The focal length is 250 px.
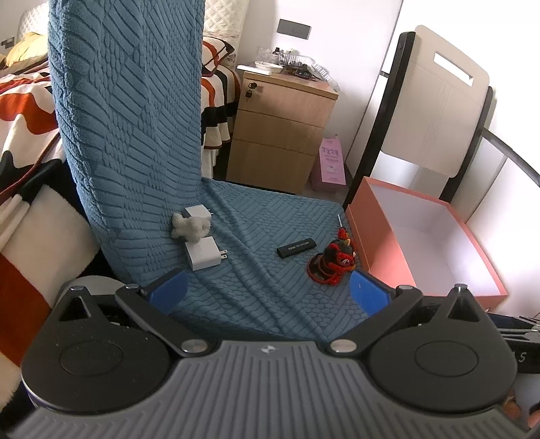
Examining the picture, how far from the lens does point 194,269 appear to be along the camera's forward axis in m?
0.401

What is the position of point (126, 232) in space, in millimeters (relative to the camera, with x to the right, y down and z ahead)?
(-165, 25, 255)

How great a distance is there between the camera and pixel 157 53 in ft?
0.869

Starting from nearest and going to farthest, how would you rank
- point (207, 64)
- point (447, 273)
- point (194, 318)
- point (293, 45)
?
point (194, 318) < point (447, 273) < point (207, 64) < point (293, 45)

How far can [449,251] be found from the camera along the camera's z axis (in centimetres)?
55.6

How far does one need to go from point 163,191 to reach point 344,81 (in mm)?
1349

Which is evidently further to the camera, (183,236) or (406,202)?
(406,202)

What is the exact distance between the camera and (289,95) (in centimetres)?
98.4

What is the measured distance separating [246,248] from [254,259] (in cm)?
2.9

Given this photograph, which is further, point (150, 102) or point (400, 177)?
point (400, 177)

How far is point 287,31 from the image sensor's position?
1.142 m

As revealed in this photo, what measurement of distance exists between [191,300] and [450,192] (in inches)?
29.12

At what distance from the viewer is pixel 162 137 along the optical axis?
34.2 cm

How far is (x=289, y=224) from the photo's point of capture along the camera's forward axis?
0.547 m

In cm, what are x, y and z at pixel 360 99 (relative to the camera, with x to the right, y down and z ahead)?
(55.9, -68.7, 138.6)

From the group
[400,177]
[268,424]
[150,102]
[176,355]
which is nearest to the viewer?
[268,424]

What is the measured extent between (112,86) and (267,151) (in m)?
0.987

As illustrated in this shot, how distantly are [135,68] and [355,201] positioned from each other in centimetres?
52.7

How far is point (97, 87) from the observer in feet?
0.540

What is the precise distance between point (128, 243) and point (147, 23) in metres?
0.269

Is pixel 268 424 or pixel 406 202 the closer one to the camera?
pixel 268 424

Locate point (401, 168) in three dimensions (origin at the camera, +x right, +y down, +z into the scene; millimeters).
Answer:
(584, -187, 1010)

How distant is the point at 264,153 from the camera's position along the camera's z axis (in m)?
1.166
